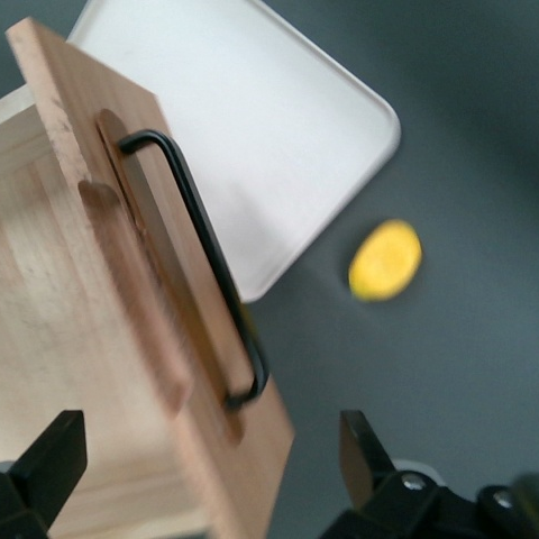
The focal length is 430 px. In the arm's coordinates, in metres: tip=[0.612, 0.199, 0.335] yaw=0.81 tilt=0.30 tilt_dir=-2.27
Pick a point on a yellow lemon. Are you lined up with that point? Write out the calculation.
Yellow lemon: pixel (385, 263)
Spot straight below the gripper: (249, 364)
Gap right in the picture ≈ 0.070 m
Gap up in the picture ≈ 0.017 m
Picture right, in the arm's axes = (cos(yaw), sin(yaw)) = (cos(0.81), sin(0.81)) = (0.689, 0.724)
Picture up, in the arm's axes = (-sin(yaw), cos(yaw)) = (-0.724, 0.689)
Move = gap right · picture right + gap up · picture up = 0.070 · (0.689, 0.724) + 0.017 · (-0.724, 0.689) = (0.036, 0.062) m
New position = tip + move = (0.612, 0.199) + (0.036, 0.062) = (0.648, 0.261) m
Distance to move = √(0.036² + 0.062²) = 0.072 m
Lined up (within 0.02 m)? 0.072 ≥ 0.02, so no
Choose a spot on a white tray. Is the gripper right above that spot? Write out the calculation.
White tray: pixel (281, 135)
Spot straight below the gripper: (249, 364)
Gap right in the picture ≈ -0.041 m (measured parallel to the ground, though from here the point appears right of the landing spot)
Gap up in the picture ≈ 0.150 m
Picture right, in the arm's axes = (cos(yaw), sin(yaw)) = (cos(0.81), sin(0.81)) = (0.689, 0.724)
Picture up, in the arm's axes = (-sin(yaw), cos(yaw)) = (-0.724, 0.689)
Move = gap right · picture right + gap up · picture up = -0.041 · (0.689, 0.724) + 0.150 · (-0.724, 0.689) = (-0.137, 0.074) m
New position = tip + move = (0.612, 0.199) + (-0.137, 0.074) = (0.475, 0.273) m
Distance to move = √((-0.137)² + 0.074²) = 0.156 m
Lined up (within 0.02 m)? 0.156 ≥ 0.02, so no
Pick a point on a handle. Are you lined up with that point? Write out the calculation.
Handle: pixel (136, 140)
Spot straight below the gripper: (249, 364)
Gap right in the picture ≈ -0.053 m
Gap up in the picture ≈ 0.106 m
Picture right, in the arm's axes = (cos(yaw), sin(yaw)) = (cos(0.81), sin(0.81)) = (0.689, 0.724)
Picture up, in the arm's axes = (-sin(yaw), cos(yaw)) = (-0.724, 0.689)
Move = gap right · picture right + gap up · picture up = -0.053 · (0.689, 0.724) + 0.106 · (-0.724, 0.689) = (-0.113, 0.035) m
New position = tip + move = (0.612, 0.199) + (-0.113, 0.035) = (0.499, 0.234) m
Distance to move = √((-0.113)² + 0.035²) = 0.118 m
Lined up (within 0.02 m)? 0.118 ≥ 0.02, so no
